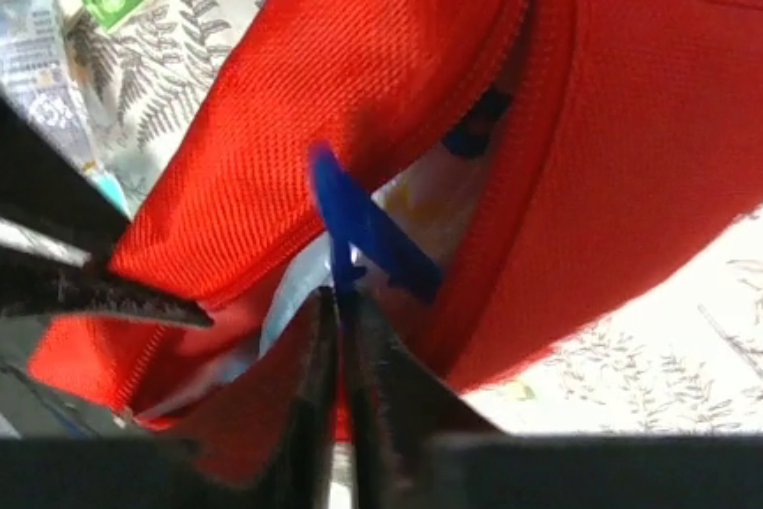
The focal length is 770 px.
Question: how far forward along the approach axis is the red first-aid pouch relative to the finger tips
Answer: Approx. 0.011 m

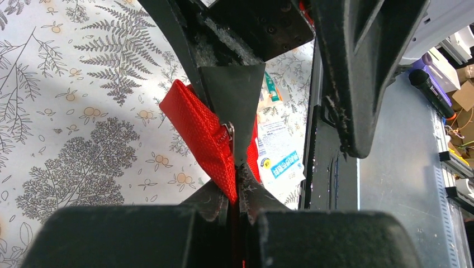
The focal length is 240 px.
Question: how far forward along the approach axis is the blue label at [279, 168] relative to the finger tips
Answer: Approx. 0.114 m

